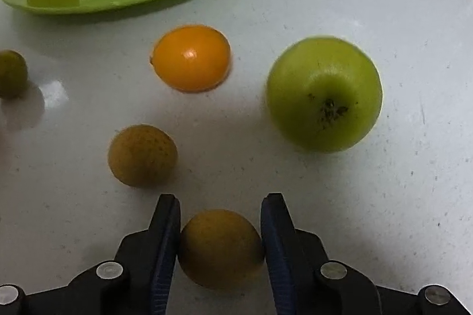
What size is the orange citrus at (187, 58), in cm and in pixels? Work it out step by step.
True size ~ 3.8 cm
Endpoints: (151, 58), (230, 58)
Size in pixels = 230 - 151 = 79 px
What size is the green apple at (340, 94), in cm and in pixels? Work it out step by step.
True size ~ 4.7 cm
Endpoints: (266, 94), (382, 94)
Size in pixels = 382 - 266 = 116 px
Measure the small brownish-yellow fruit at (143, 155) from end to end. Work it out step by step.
True size ~ 2.8 cm
Endpoints: (108, 155), (177, 155)
Size in pixels = 177 - 108 = 69 px
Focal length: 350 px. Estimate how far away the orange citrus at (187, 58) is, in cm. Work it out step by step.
Distance = focal length * true size / size in pixels = 350 * 3.8 / 79 = 16.8 cm
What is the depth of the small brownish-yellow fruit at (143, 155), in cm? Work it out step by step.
Distance = focal length * true size / size in pixels = 350 * 2.8 / 69 = 14.2 cm
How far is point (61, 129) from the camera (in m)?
0.166
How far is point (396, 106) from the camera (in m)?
0.173
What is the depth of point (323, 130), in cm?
13.2
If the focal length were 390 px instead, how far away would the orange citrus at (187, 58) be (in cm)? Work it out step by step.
Distance = focal length * true size / size in pixels = 390 * 3.8 / 79 = 18.8 cm
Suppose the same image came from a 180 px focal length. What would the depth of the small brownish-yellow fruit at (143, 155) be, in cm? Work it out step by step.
Distance = focal length * true size / size in pixels = 180 * 2.8 / 69 = 7.3 cm
